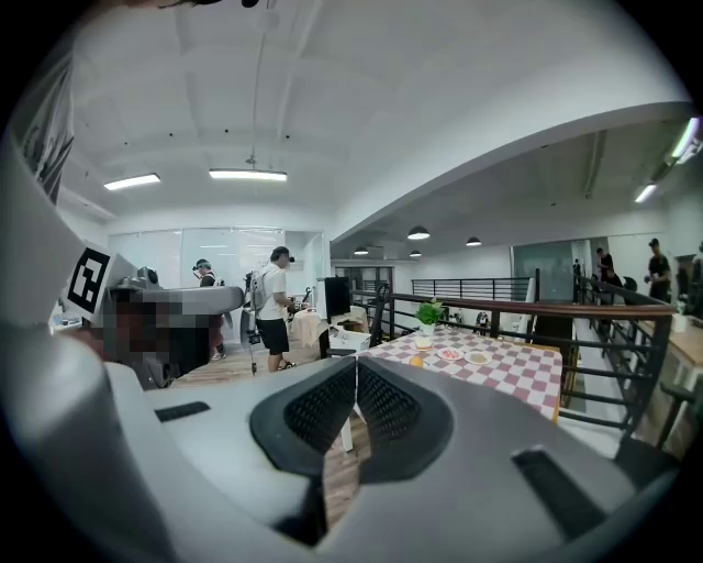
1. Could you estimate how far the table at 494,368 is from the camera in m? Reply in plain English.
The depth is 0.61 m.
2. Estimate the distance between the camera and the spot at pixel 476,274. Report lengths in m. Reply in plain English.
About 6.02 m.
3. Give me the range from the camera to the spot at pixel 497,287. Report lengths in m. Reply in plain English.
The camera is 5.33 m from the spot at pixel 497,287.
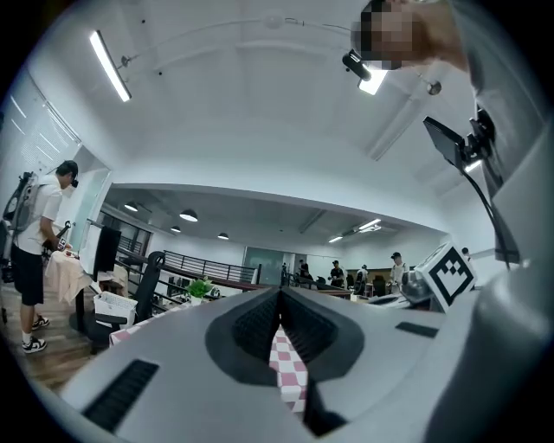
4. Could you estimate how far the spot at pixel 286,108 is from the camera in m? Reply in plain English.
The depth is 1.85 m.
5. Estimate the distance between the camera and the spot at pixel 174,179. Report lengths in m. Reply in plain English.
About 1.69 m.
6. Give me the range from the camera to the spot at pixel 343,158. Report lengths in m. Reply in plain English.
The camera is 2.05 m from the spot at pixel 343,158.
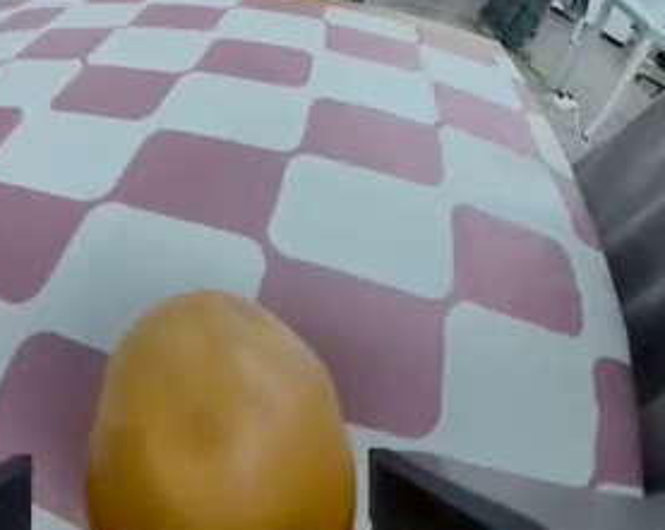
7. Could you estimate how far the spot at pixel 234,118 is from the camera in m? Reply in plain English.
The depth is 0.22 m.
8. Estimate the distance between the camera and the spot at pixel 421,236. Report lengths in m. Reply in plain English.
About 0.20 m.
9. Give me the range from the camera to the spot at pixel 202,77. Report lengths in m. Reply in plain English.
The camera is 0.23 m from the spot at pixel 202,77.
